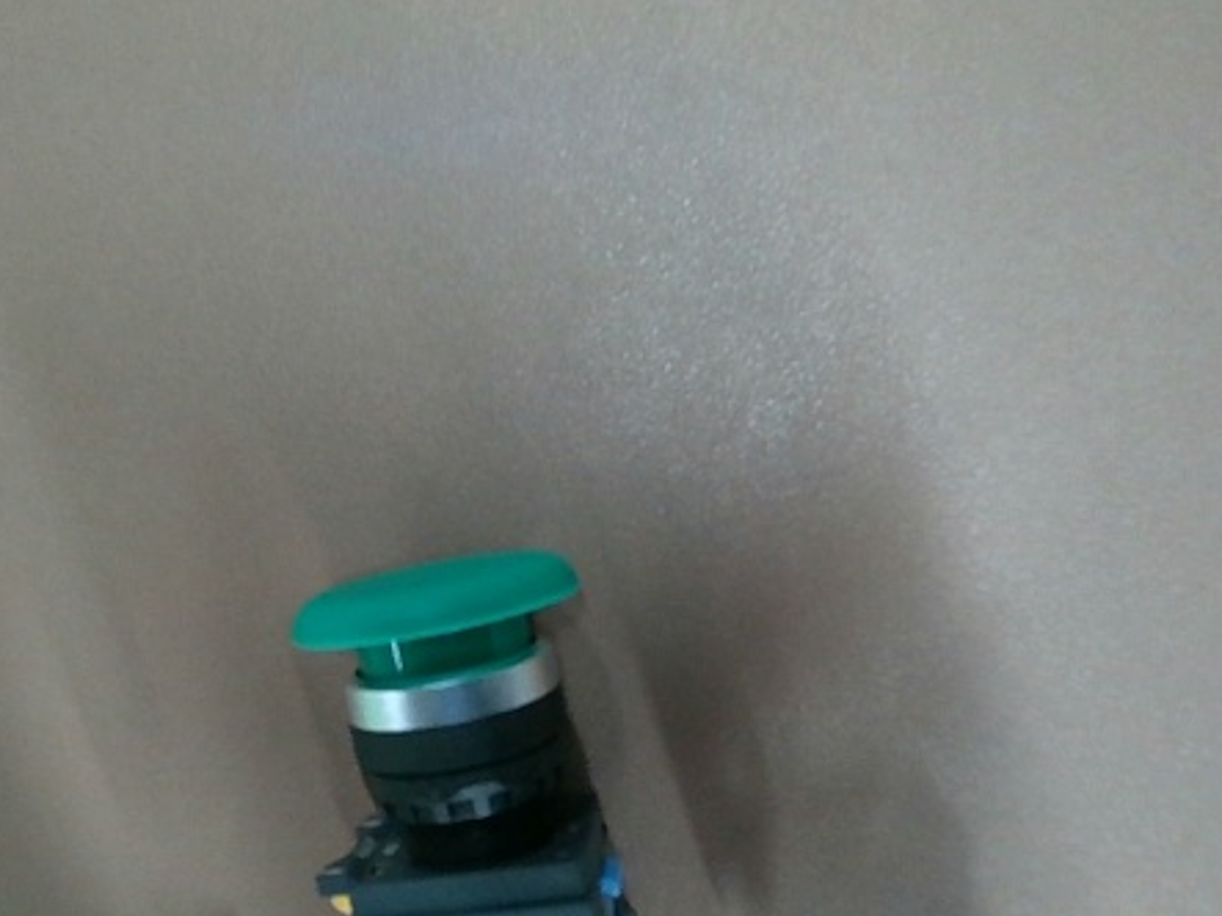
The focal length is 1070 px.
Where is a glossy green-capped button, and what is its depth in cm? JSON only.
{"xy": [456, 613], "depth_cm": 12.8}
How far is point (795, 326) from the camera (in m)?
0.150
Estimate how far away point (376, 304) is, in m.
0.156
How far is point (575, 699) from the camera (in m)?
0.161
